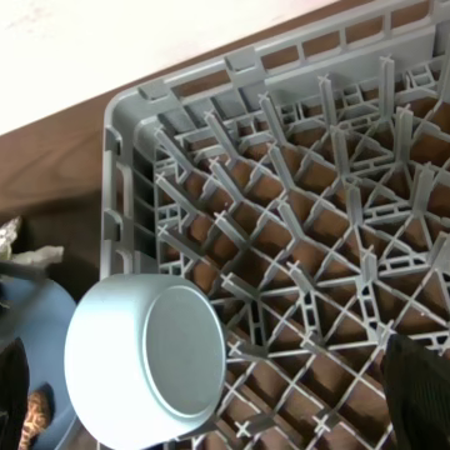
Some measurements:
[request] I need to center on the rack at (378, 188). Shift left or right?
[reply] right
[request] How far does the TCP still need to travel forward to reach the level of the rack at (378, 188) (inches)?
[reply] 10.9 in
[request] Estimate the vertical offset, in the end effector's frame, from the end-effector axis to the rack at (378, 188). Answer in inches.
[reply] down 2.1 in
